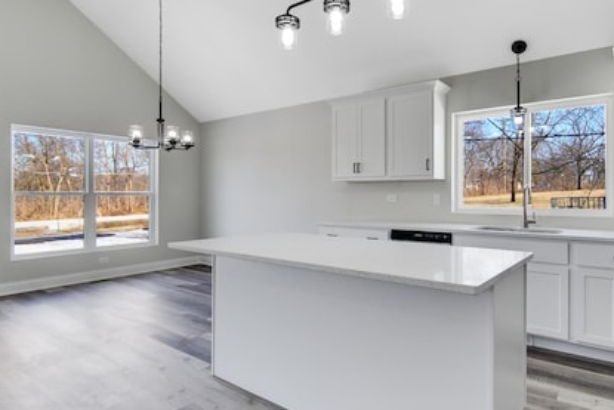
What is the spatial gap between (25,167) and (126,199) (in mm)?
1306

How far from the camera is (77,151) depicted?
5.82 m

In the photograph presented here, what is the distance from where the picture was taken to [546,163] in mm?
3482

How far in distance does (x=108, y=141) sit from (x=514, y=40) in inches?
221

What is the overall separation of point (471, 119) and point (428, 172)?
783 mm

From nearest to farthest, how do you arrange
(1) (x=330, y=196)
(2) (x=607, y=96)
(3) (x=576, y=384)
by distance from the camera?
(3) (x=576, y=384) → (2) (x=607, y=96) → (1) (x=330, y=196)

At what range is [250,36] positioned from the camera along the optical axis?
453cm

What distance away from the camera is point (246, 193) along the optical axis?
6305mm

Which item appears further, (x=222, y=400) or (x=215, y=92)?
(x=215, y=92)

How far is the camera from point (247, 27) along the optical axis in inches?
174

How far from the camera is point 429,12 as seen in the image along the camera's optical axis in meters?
3.36

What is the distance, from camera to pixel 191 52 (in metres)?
5.38

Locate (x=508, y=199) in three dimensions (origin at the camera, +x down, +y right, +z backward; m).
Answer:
(-0.06, 2.06, -3.71)

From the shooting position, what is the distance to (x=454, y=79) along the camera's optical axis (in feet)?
12.8

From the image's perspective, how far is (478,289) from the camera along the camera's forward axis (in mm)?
1285

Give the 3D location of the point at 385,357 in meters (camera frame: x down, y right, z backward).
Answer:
(0.72, 0.38, -1.82)

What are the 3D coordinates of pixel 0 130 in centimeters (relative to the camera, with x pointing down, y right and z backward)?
(-92, -370, -510)

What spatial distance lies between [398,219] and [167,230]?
4.06m

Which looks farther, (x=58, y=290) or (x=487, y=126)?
(x=58, y=290)

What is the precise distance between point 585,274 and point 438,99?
2114 mm

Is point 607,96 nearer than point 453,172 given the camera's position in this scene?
Yes

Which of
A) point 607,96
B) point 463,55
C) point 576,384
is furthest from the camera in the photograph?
point 463,55

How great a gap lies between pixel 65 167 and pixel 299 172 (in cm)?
324
